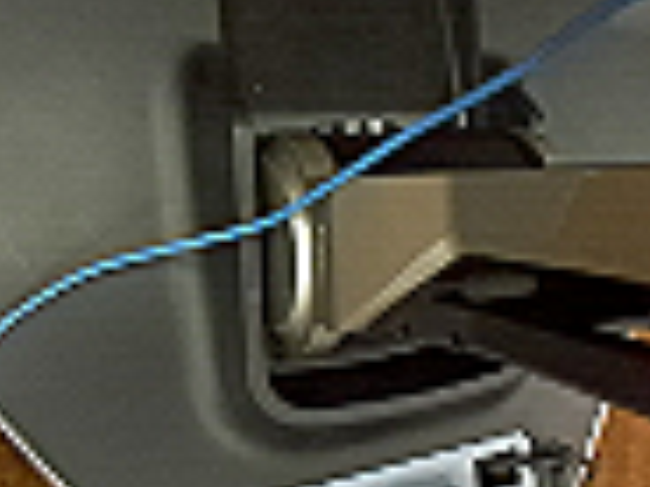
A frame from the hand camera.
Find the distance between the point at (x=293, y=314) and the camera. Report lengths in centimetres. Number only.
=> 32.7
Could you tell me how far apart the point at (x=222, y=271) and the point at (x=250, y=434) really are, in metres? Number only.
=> 0.099
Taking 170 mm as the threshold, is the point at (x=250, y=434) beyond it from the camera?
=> yes
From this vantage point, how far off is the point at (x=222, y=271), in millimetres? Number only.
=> 359
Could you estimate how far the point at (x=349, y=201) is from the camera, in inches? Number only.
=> 11.3
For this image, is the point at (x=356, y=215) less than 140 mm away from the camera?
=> no
